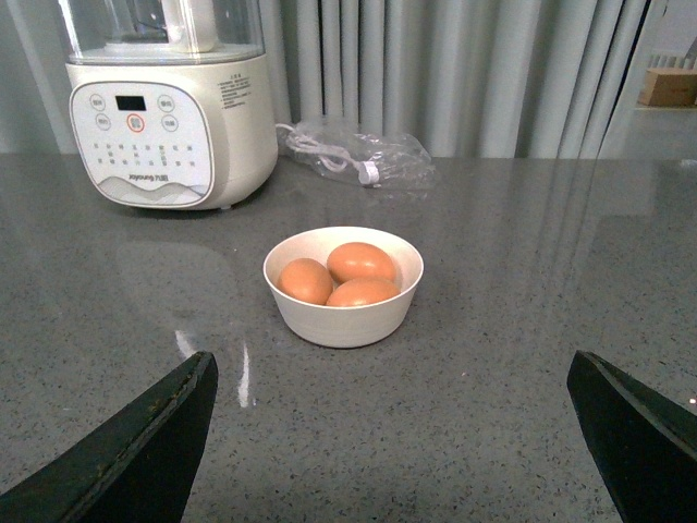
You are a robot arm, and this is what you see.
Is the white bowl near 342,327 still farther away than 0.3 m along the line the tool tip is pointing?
Nope.
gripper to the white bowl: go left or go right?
Left.
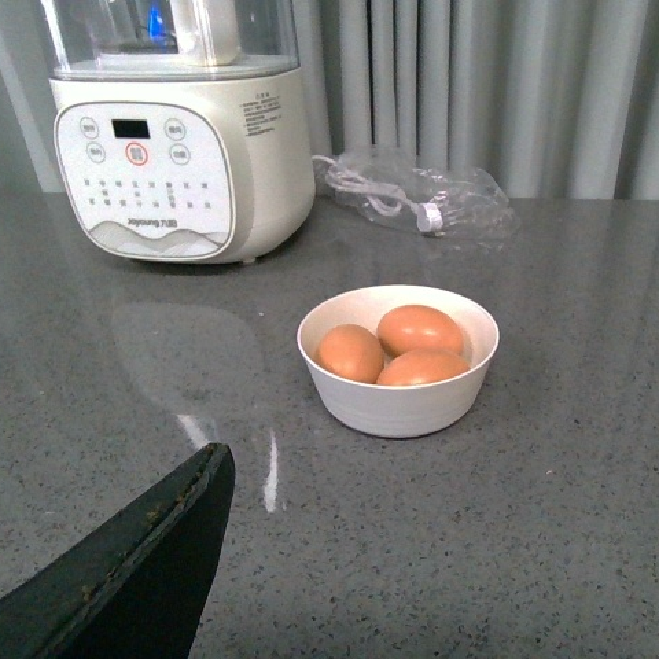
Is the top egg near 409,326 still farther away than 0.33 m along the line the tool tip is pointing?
Nope.
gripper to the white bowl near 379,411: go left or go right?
Left.
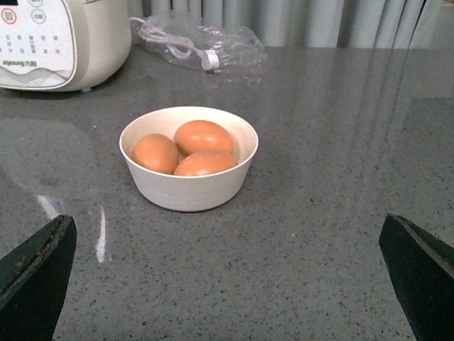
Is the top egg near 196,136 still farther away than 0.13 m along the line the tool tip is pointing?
Yep.
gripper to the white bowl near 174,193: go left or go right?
Left.
